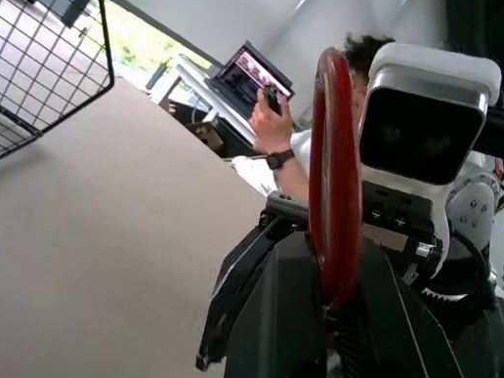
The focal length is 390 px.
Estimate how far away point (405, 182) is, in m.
0.162
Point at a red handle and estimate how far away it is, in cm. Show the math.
Position in the image: (335, 203)
Endpoints: (335, 50), (335, 303)
Span in the image = 303 - 50 = 253 px
Physical span: about 4.6 cm
Distance = focal length * physical span / span in the image = 390 * 4.6 / 253 = 7.1 cm
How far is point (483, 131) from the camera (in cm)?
14.0
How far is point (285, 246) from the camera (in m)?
0.080
